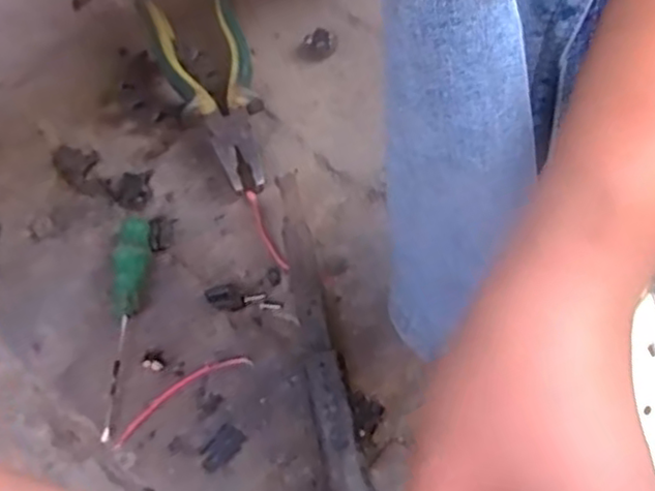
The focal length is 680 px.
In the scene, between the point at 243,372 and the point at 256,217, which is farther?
the point at 256,217

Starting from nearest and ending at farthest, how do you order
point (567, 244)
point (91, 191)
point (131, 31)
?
1. point (567, 244)
2. point (91, 191)
3. point (131, 31)

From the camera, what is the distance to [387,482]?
1.328 ft

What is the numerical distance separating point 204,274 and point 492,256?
291 millimetres

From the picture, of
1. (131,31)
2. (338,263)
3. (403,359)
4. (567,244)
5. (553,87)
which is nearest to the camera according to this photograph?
(567,244)

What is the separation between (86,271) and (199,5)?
0.789 feet

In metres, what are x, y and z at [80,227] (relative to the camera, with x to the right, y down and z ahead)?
(-0.171, -0.013, 0.537)

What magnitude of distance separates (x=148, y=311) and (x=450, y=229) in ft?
0.991

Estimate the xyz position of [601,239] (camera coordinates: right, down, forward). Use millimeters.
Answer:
(70, -2, 164)

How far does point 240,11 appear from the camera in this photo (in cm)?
59.2

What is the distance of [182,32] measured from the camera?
58.8 cm

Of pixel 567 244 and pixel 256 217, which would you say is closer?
pixel 567 244

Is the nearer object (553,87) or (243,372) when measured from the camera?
(553,87)

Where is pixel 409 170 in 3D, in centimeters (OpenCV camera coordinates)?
(2.8, -2.5, 22.5)

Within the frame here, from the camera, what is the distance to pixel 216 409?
17.84 inches

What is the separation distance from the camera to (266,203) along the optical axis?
0.509m

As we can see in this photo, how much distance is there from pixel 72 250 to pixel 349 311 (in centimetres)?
20.5

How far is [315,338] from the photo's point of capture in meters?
0.434

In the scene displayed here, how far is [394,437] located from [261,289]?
139 millimetres

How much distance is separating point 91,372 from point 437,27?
0.375 metres

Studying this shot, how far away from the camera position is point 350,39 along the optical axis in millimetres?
566

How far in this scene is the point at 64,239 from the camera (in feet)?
1.755

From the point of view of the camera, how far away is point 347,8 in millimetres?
585
